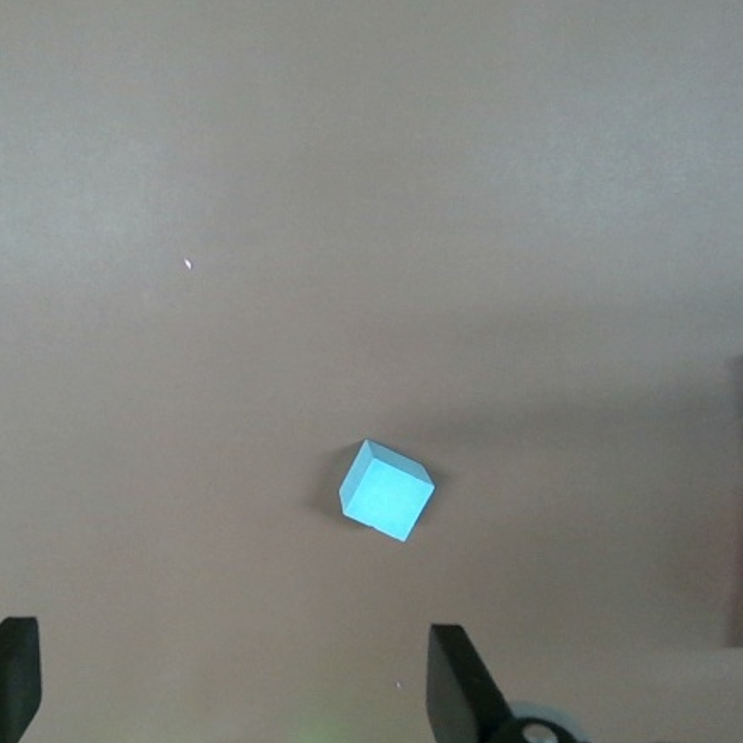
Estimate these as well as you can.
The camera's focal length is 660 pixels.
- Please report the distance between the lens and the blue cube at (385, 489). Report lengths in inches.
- roughly 23.0 inches
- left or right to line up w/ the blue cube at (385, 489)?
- right
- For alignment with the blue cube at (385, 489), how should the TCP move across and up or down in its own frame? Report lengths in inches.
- right 4.2 inches, then down 1.9 inches
